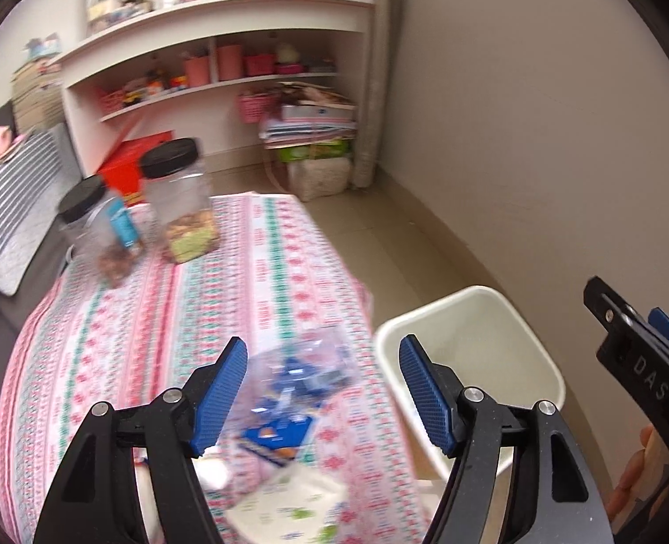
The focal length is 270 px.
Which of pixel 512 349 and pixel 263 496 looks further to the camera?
pixel 512 349

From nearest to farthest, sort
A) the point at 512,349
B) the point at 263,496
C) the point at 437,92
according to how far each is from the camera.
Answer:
the point at 263,496 → the point at 512,349 → the point at 437,92

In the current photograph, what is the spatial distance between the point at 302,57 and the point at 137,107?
0.658 meters

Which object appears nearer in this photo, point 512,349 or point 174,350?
point 174,350

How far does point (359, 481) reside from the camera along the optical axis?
191 mm

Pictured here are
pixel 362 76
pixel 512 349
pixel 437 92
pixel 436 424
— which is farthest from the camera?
pixel 362 76

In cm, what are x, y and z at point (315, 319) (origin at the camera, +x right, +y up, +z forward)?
(-2.2, -5.5, 31.6)

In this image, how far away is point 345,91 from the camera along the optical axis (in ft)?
2.821

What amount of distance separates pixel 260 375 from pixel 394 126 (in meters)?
0.931

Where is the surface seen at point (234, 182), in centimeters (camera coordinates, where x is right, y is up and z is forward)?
(-42.9, 39.1, 108.0)

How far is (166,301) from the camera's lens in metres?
0.315

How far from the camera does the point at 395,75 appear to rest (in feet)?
2.494

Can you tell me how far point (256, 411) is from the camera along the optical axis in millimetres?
217

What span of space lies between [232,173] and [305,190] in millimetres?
456

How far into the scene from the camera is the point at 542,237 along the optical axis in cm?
46.1

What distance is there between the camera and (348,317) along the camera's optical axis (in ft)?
1.053

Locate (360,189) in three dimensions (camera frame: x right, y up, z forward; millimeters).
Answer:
(106, 328, 1044)

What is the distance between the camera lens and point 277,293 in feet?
1.101

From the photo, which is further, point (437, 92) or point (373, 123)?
point (373, 123)

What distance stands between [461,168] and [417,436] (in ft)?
2.197

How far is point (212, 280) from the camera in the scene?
344 millimetres

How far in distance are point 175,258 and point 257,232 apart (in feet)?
0.442

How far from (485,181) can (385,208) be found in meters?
0.424
